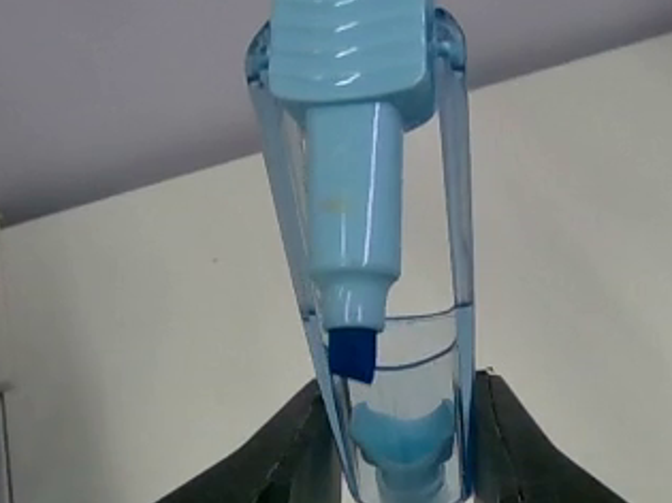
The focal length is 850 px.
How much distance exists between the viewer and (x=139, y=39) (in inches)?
22.87

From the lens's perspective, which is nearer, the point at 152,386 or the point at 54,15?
the point at 152,386

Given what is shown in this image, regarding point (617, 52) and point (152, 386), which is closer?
point (152, 386)

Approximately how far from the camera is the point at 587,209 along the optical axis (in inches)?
20.70

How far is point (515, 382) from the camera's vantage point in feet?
1.413

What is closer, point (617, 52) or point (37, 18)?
point (37, 18)

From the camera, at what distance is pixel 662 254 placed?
1.593 ft

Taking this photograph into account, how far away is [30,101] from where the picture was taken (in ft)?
1.918

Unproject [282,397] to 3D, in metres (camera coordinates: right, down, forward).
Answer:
(-0.027, 0.077, 0.449)

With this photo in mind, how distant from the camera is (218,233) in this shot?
1.843ft

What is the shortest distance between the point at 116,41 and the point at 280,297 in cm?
21.0

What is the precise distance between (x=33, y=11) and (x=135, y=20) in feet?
0.199

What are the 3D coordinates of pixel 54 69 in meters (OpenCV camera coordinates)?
(-0.181, -0.118, 0.576)

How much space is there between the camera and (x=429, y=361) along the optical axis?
0.121m

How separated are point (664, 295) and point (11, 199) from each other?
446 millimetres

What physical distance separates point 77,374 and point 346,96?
42.2 cm

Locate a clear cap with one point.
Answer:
(404, 420)

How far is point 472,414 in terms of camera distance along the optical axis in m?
0.127
